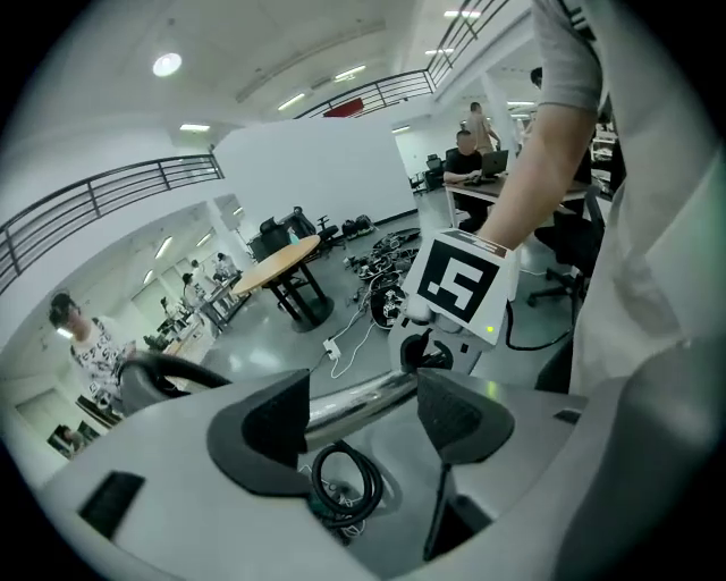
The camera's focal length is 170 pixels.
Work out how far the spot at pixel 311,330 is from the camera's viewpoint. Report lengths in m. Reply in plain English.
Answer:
The distance between the lens and the spot at pixel 311,330 is 1.75 m.
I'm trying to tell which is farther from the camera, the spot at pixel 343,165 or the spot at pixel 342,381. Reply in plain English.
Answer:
From the camera's viewpoint, the farther of the spot at pixel 343,165 and the spot at pixel 342,381 is the spot at pixel 343,165.
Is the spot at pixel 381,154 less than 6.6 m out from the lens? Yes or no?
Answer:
Yes
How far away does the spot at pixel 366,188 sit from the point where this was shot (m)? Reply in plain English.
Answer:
The z-distance from the camera to the spot at pixel 366,188 is 3.44 m.
